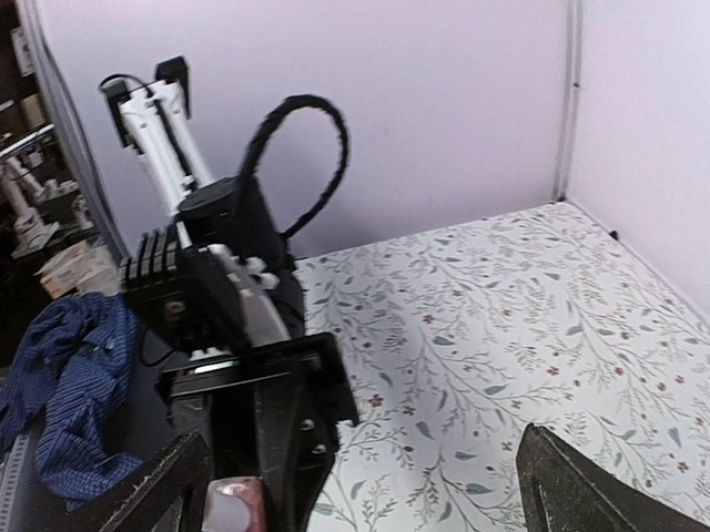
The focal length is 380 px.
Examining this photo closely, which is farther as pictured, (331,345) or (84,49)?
(84,49)

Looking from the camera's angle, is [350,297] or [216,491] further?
[350,297]

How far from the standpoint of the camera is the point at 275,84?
1.963 ft

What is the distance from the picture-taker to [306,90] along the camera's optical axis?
24.30 inches

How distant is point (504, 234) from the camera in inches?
28.61

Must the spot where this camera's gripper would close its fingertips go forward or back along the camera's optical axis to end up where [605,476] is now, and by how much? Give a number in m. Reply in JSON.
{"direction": "back", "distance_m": 0.032}

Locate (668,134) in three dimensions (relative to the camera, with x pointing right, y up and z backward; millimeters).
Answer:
(552, 229, -484)

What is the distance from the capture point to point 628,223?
64.5 cm

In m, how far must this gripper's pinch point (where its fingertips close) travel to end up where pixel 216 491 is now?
0.05

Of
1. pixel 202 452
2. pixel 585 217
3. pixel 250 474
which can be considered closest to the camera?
pixel 202 452

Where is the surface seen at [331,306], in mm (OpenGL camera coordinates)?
(-42, -70, -627)

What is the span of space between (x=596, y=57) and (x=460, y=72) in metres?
0.31

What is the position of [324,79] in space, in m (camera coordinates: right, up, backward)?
(-0.056, 0.326, -0.611)

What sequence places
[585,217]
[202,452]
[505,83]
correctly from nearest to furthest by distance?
[202,452], [505,83], [585,217]

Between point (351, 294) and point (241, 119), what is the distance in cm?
36.8

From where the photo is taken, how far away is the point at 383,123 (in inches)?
26.92

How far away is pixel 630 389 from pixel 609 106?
0.55 m

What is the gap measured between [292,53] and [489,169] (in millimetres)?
483

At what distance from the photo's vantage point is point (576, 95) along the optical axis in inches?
27.12

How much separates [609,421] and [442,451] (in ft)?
0.74

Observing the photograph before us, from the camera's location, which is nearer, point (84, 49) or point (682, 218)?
point (84, 49)

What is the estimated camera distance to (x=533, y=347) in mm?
502

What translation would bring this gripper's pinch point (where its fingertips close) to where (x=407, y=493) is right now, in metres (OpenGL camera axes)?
(0.056, -0.204, -0.274)

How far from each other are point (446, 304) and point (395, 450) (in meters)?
0.26

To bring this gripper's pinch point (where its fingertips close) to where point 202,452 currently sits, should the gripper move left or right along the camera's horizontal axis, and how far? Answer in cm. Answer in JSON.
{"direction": "left", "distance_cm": 4.6}

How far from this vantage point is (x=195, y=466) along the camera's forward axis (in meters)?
0.09

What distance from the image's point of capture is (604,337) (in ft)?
1.60
